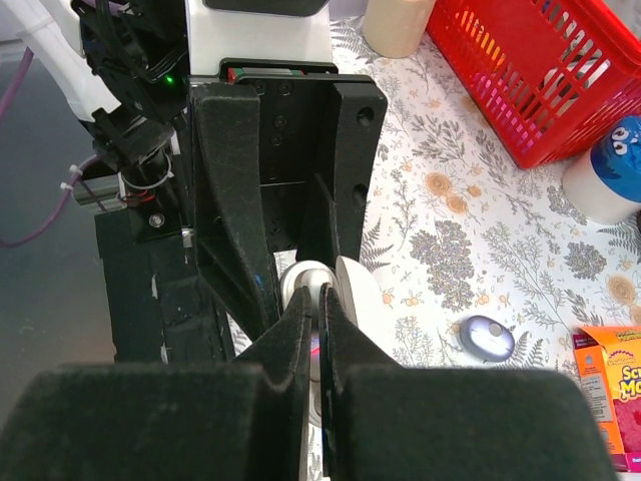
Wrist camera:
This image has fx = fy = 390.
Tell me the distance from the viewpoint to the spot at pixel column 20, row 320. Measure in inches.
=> 17.9 inches
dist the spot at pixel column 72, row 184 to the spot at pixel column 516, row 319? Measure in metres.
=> 0.616 metres
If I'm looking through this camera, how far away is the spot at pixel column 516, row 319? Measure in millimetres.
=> 506 millimetres
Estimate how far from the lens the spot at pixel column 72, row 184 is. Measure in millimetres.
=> 528 millimetres
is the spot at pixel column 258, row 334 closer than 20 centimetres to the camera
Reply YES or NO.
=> YES
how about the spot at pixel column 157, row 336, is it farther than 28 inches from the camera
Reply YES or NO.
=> NO
